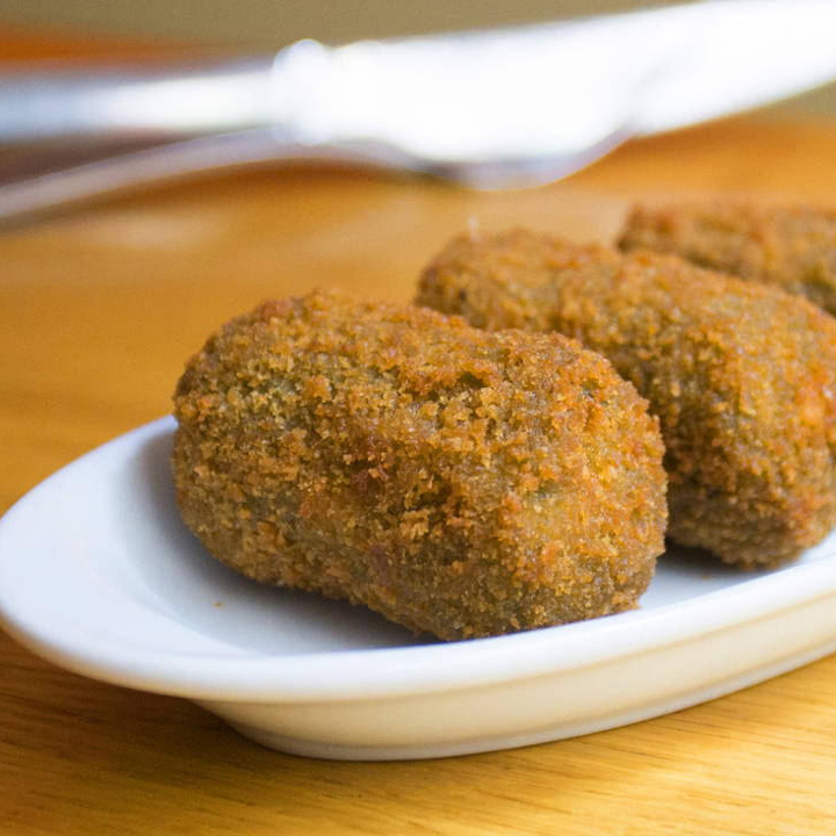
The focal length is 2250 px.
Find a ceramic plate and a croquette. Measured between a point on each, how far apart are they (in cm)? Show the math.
Ceramic plate: at (499, 689), depth ~ 25.9 cm
Croquette: at (422, 466), depth ~ 27.8 cm
Difference in the image plane ~ 2.7 cm
Depth difference = 27.8 - 25.9 = 1.9 cm
Straight-line distance = sqrt(difference in the image plane**2 + depth difference**2) = sqrt(2.7**2 + 1.9**2) = 3.3 cm
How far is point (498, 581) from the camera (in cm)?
27.3
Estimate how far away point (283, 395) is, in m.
0.291
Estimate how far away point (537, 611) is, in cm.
27.3
